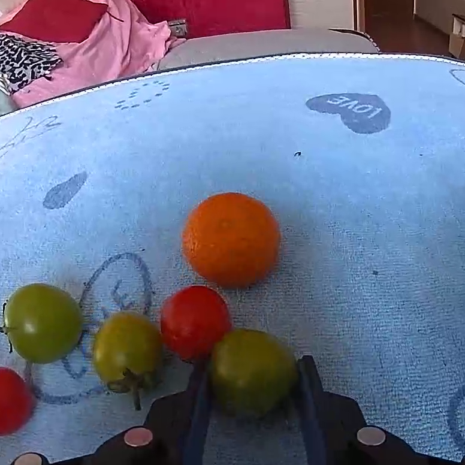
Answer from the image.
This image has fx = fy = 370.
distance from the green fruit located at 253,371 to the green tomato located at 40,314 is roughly 8.7 cm
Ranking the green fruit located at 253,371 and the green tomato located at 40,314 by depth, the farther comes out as the green tomato.
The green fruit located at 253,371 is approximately 2.7 cm in width.
